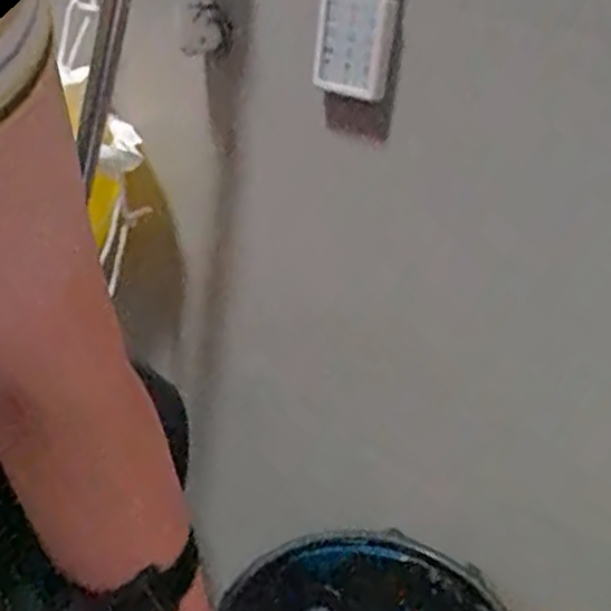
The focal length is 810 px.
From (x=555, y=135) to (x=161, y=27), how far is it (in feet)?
1.251

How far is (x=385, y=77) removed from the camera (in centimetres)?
61.6

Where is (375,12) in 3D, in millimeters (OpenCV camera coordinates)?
(53, -219, 608)

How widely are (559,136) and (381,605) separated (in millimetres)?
484

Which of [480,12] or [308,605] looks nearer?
[480,12]

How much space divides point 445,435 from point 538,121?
0.392m

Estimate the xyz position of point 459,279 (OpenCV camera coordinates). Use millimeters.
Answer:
(128, -21, 682)

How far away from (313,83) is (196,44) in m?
0.110

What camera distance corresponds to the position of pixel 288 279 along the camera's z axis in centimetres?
88.5

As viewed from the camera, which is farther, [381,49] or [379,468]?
[379,468]

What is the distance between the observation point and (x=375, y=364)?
841 mm

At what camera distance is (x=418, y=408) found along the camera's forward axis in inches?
31.95

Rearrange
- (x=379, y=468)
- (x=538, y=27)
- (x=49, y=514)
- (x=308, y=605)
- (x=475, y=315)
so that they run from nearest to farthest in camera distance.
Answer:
(x=49, y=514) < (x=538, y=27) < (x=475, y=315) < (x=308, y=605) < (x=379, y=468)

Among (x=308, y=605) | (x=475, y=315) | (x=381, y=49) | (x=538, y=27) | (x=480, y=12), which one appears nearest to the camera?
(x=538, y=27)

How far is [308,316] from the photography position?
88.7cm

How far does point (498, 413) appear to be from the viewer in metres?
0.734

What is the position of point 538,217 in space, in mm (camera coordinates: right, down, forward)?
(152, -57, 533)

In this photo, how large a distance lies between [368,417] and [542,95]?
1.548ft

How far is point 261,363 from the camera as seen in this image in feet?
3.108

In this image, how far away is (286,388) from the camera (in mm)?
943

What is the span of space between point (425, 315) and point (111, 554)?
42.0 centimetres

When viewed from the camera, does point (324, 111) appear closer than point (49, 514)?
No

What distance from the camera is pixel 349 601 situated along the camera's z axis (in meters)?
0.775
